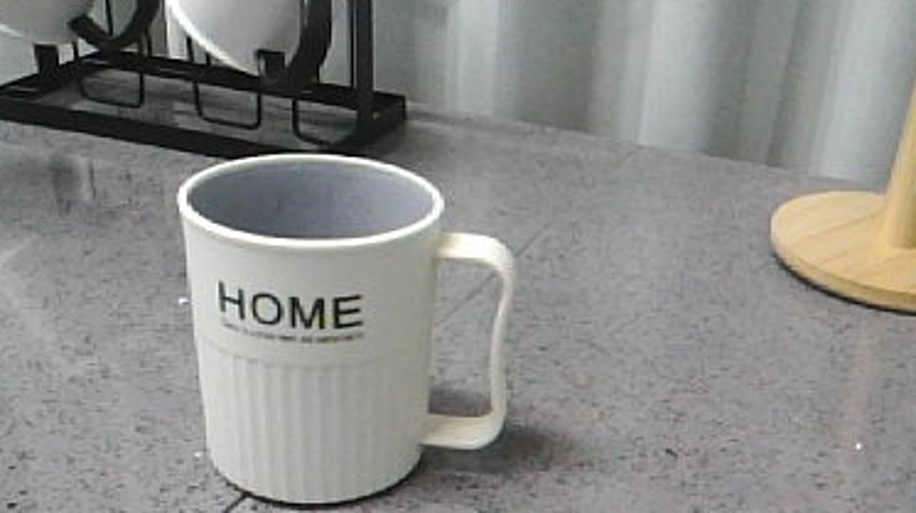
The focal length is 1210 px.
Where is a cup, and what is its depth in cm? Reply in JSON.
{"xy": [313, 251], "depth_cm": 35.0}
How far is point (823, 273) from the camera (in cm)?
58.1
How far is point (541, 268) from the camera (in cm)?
59.0
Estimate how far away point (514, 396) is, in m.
0.478
